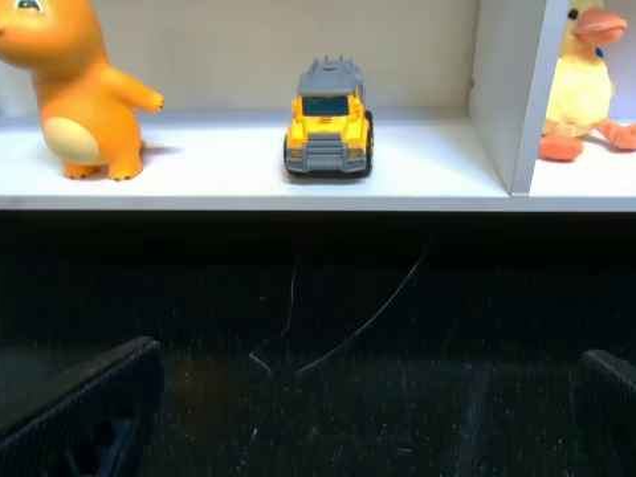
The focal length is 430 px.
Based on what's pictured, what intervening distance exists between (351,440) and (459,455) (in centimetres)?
6.0

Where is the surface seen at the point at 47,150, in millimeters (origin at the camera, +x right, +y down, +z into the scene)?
(-250, -82, 412)

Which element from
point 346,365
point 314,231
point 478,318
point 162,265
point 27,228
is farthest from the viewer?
point 27,228

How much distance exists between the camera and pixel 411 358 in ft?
0.954

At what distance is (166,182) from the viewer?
334 mm

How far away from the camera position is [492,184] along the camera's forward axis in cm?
29.5

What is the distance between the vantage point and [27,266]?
42.1 centimetres

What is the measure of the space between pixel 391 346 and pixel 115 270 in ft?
0.860

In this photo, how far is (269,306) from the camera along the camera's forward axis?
13.66 inches

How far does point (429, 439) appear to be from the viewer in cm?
24.1

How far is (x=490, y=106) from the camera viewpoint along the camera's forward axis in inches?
13.03

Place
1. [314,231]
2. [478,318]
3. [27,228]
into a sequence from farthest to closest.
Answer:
[27,228] → [314,231] → [478,318]

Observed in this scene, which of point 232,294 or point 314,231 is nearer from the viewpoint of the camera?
point 232,294

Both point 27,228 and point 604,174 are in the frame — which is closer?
point 604,174

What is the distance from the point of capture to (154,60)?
1.485 ft

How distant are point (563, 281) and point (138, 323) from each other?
345 millimetres

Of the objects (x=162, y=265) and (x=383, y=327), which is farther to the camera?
(x=162, y=265)

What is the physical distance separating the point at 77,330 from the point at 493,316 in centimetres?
32.0

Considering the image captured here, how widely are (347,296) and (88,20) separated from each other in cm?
26.4

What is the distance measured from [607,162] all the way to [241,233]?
0.328 meters

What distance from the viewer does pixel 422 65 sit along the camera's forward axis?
415 mm

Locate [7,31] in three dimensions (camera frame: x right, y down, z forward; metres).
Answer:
(-0.182, -0.122, 0.263)

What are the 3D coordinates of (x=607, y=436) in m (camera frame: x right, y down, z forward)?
(0.058, 0.040, 0.081)
